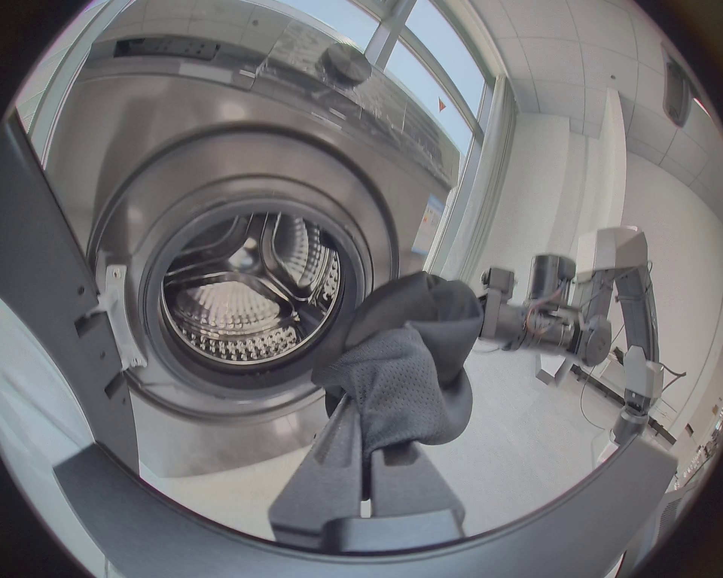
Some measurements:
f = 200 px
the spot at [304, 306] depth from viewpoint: 0.613 m
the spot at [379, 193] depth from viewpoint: 0.260 m
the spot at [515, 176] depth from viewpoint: 1.606 m
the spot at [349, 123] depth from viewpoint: 0.185 m
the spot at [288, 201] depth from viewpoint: 0.196 m
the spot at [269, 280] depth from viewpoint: 0.514 m
